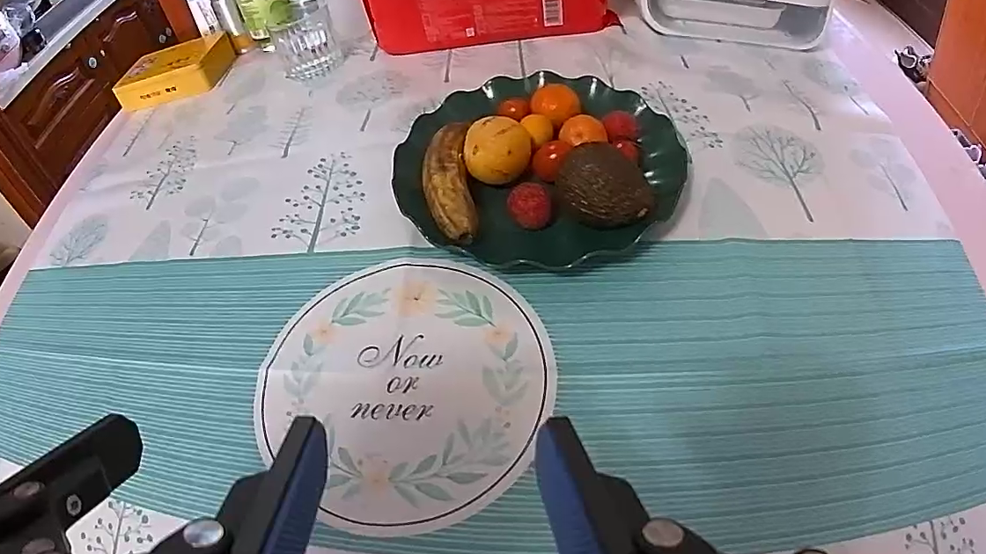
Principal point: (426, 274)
**where is the browned banana relative to the camera? answer as x, y, z in centimeters, using x right, y down, z forward.**
(1.1, -8.7, 39.9)

**Provide the 3D position vector of the avocado in the camera's frame, axes x right, y down, z forward, in centimeters.**
(11.6, -6.9, 34.6)

